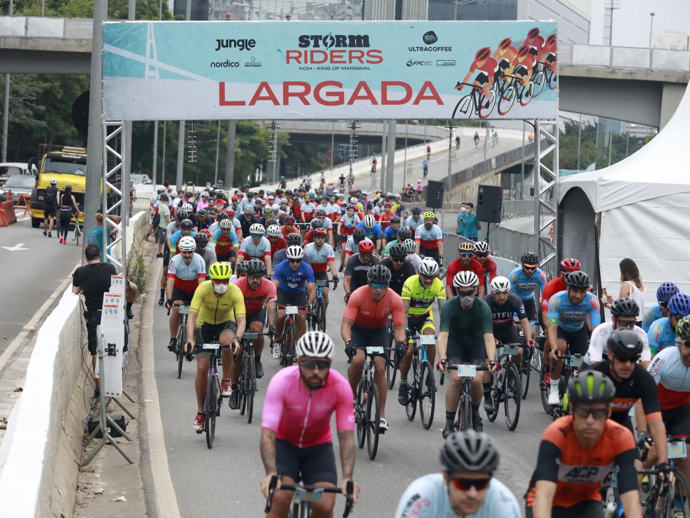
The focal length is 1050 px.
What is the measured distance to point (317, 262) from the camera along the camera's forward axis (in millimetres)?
17563

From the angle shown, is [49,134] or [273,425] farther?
[49,134]

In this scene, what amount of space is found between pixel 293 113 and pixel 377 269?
303 inches

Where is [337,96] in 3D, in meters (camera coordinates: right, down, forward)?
(-0.12, -2.76, 17.86)

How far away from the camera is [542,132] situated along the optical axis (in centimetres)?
1895

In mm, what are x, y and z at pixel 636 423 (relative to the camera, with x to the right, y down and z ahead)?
(1958, 1108, 7045)

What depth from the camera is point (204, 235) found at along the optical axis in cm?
1610

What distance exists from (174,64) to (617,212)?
7.76 m

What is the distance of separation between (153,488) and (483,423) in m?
4.60

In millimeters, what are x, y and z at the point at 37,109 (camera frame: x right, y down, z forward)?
(-20736, -10106, 70774)

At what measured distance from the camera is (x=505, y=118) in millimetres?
17950

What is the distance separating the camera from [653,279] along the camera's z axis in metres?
17.4

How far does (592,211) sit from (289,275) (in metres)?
8.19

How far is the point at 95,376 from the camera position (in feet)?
40.2

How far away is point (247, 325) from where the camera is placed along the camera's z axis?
12.9 meters

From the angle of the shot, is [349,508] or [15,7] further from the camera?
[15,7]

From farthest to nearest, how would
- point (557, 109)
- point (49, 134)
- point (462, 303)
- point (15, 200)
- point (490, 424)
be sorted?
point (49, 134), point (15, 200), point (557, 109), point (490, 424), point (462, 303)

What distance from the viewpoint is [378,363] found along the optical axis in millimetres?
10593

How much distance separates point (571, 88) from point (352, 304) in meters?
22.6

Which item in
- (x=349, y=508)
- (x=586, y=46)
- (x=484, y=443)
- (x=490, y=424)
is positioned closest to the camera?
(x=484, y=443)

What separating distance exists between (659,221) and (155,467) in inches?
420

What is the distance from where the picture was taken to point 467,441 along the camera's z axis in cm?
427

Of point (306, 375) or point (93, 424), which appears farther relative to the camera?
point (93, 424)
